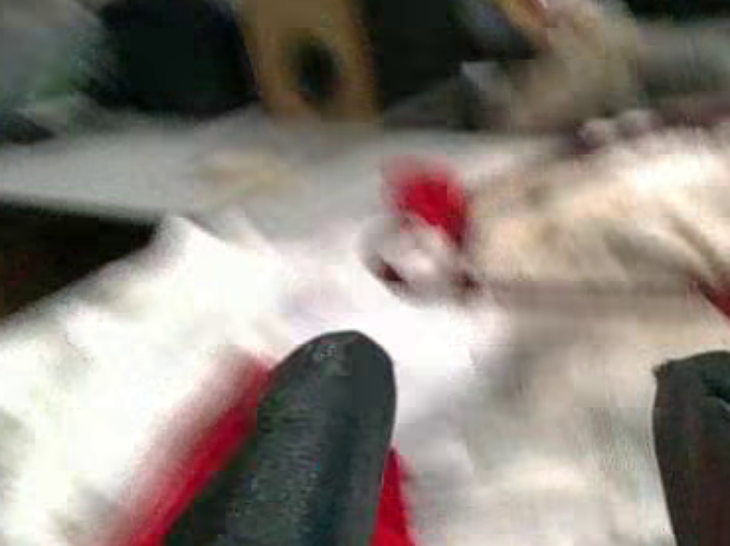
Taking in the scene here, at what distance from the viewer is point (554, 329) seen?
481mm

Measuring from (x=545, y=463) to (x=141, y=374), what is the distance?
0.211 m

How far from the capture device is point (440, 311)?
1.542ft

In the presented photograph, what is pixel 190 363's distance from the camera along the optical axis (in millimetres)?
412

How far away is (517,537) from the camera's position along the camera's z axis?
38.4 cm

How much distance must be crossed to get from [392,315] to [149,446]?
0.510 ft

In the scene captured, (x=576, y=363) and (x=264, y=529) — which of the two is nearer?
(x=264, y=529)

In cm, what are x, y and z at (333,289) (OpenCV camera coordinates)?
(-1.9, 1.1, 49.0)

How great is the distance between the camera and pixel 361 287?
1.623 feet

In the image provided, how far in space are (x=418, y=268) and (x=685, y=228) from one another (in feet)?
0.605

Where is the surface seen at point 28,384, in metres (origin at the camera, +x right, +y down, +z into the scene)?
(-0.237, 0.080, 0.593)

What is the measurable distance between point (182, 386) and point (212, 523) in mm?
342

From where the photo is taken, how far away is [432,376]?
44.2cm

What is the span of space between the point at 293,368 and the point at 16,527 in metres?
0.339

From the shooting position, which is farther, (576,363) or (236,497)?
(576,363)

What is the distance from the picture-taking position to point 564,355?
479 mm

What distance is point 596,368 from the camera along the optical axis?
18.33 inches

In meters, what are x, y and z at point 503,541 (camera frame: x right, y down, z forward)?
(0.067, 0.132, 0.384)

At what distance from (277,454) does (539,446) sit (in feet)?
1.255

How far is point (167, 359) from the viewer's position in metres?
0.412
